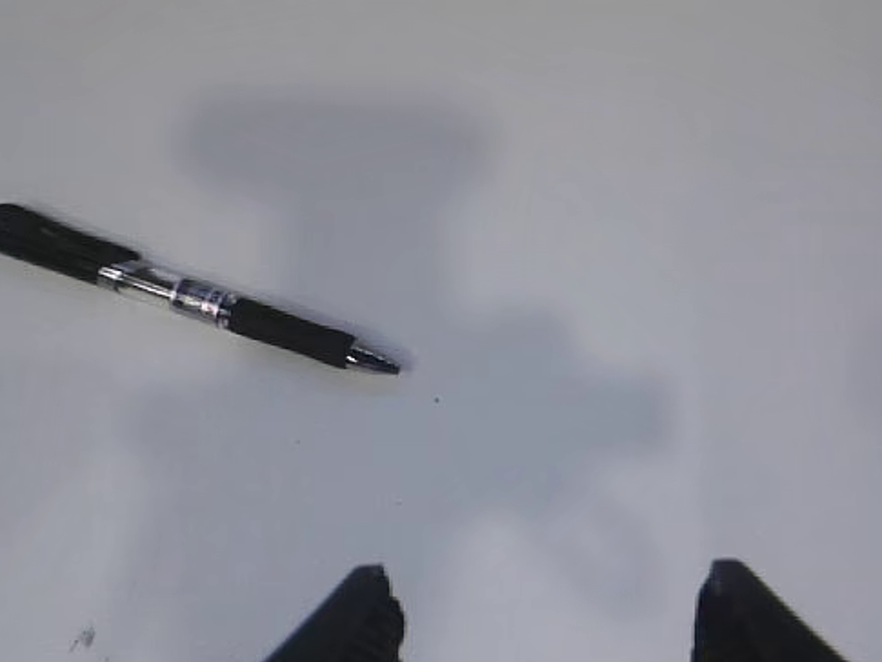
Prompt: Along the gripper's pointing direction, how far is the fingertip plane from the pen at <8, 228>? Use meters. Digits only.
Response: 0.182

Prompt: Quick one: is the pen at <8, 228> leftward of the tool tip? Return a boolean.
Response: true

